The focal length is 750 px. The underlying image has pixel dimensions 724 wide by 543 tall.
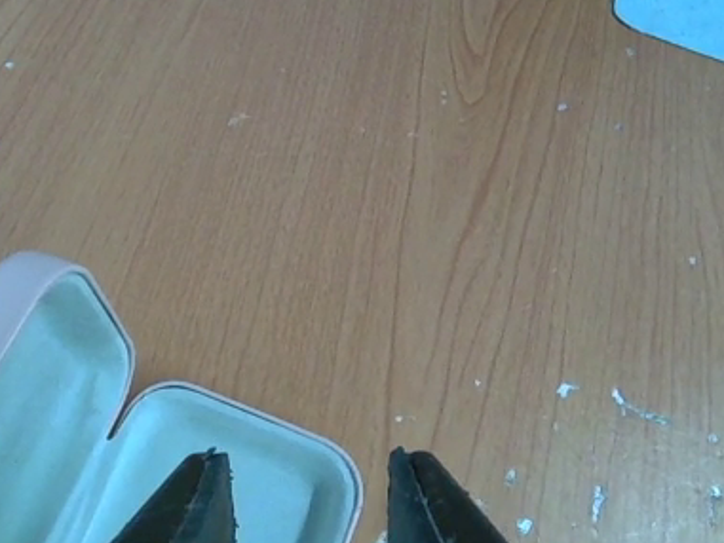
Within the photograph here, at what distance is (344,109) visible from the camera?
0.277 meters

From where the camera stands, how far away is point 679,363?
0.847 feet

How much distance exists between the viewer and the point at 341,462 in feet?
0.680

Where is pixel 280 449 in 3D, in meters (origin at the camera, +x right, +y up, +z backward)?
(-0.023, -0.049, -0.209)

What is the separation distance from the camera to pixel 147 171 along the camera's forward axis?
9.84 inches

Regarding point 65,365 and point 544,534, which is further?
point 544,534

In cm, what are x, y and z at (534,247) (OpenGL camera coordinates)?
(6.0, 0.9, -26.7)

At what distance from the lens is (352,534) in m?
0.200

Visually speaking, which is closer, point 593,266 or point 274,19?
point 593,266

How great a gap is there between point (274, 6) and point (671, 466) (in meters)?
0.218

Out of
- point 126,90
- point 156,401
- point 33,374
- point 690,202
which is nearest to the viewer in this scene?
point 33,374

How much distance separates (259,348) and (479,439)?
0.073 m

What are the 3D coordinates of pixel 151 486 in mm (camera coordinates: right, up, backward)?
(-58, -60, -205)

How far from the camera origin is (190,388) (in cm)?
20.7

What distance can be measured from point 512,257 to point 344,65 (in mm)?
98

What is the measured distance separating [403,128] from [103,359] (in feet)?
0.469

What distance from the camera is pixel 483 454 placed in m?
0.231

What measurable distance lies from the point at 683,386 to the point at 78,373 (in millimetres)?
190

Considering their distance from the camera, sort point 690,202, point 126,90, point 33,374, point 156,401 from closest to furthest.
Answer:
1. point 33,374
2. point 156,401
3. point 126,90
4. point 690,202

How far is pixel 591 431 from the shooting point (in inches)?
9.50

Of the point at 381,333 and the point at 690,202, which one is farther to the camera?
the point at 690,202

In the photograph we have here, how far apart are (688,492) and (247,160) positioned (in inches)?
6.97

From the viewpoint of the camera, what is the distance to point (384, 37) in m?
0.297
